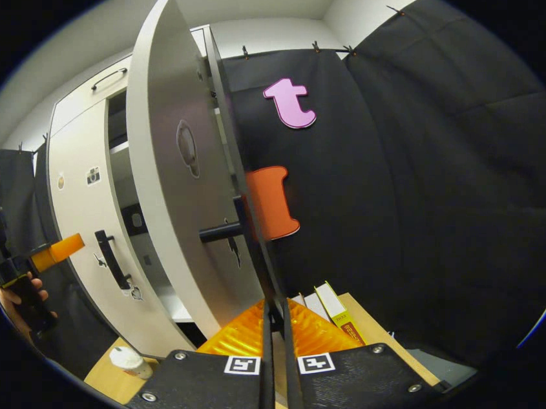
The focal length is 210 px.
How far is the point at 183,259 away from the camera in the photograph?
0.095m

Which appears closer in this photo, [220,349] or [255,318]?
[220,349]

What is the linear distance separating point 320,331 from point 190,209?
11.3 centimetres

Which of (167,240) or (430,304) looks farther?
(430,304)

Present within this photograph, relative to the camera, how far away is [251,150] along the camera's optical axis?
2.615 feet

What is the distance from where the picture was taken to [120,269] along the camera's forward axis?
237 millimetres

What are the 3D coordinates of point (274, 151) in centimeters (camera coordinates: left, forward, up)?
(-0.6, 80.6, 24.3)

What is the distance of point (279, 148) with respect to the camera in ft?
2.647

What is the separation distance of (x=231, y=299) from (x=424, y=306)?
1.002 meters

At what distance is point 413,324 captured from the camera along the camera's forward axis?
0.689 metres

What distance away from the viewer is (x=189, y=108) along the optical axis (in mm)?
168

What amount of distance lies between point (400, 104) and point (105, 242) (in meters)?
1.063

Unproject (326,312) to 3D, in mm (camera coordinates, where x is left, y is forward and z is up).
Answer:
(-125, 407, -283)

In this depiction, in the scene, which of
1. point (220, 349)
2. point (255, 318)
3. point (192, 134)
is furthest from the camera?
point (192, 134)

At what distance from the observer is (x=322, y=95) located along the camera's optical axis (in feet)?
2.677

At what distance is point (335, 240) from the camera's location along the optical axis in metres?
0.835

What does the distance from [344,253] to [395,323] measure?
1.953 feet

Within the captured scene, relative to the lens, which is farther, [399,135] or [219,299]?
[399,135]

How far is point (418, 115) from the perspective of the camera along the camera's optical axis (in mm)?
596

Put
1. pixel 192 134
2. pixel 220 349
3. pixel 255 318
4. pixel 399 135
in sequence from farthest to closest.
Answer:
pixel 399 135 → pixel 192 134 → pixel 255 318 → pixel 220 349

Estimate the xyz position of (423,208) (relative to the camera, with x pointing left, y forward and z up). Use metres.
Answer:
(-0.609, 0.678, -0.015)

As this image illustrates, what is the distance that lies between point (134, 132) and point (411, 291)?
110.7 centimetres

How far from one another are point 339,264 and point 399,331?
619 mm
